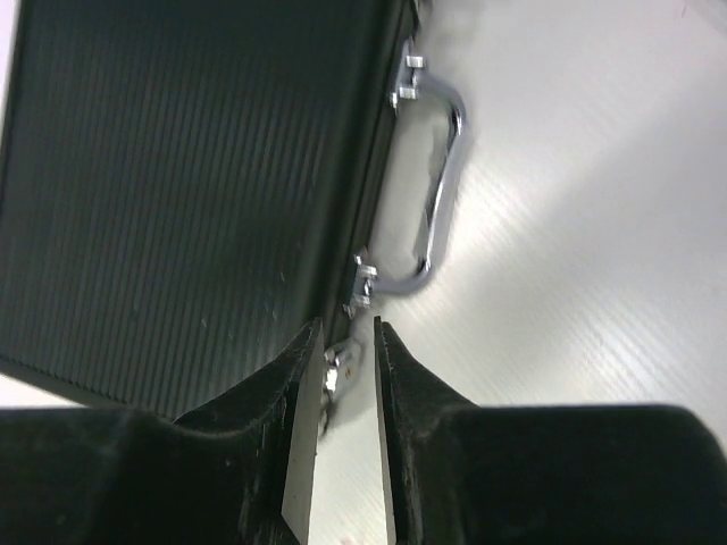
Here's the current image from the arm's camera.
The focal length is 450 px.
Prompt: Compute the depth of the spot at pixel <250, 282> in camera coordinates. Answer in millimeters. Leave out the unit.
Response: 204

Prompt: Compute the depth of the spot at pixel <528, 266> in camera coordinates. Answer in millimeters. Leave out the unit.
Response: 231

Prompt: Compute the depth of the spot at pixel <395, 320> in camera coordinates. Answer in millimeters. Leave out the unit.
Response: 250

Prompt: Compute the depth of the spot at pixel <348, 329> in camera coordinates. Answer in millimeters. Leave out the unit.
Response: 236

Prompt: Compute the depth of the spot at pixel <56, 137> in camera coordinates. Answer in millimeters. Leave out the unit.
Response: 230

Prompt: Compute the depth of the spot at pixel <290, 134> in camera coordinates. Answer in millimeters. Leave out the unit.
Response: 197

Prompt: Depth of the spot at pixel <160, 396> from the viewer in millimeters? Leave out the unit.
Response: 219

Prompt: What's the straight distance from the spot at pixel <395, 320> over to the spot at pixel <250, 282> in millimeters? Leave out the unit.
Response: 86

